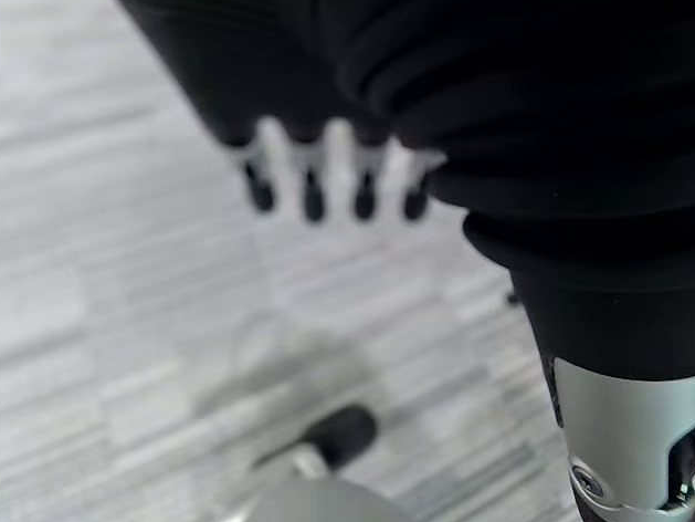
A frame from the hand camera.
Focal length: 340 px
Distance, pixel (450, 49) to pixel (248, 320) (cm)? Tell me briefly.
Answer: 49.8cm
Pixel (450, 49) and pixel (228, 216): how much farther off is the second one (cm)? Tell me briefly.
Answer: 51.2cm farther.
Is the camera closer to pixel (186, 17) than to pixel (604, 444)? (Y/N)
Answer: Y.
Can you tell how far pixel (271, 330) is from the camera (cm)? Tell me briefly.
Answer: About 52.5cm from the camera.
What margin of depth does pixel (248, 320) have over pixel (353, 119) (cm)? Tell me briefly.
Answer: 40.8cm more distance.
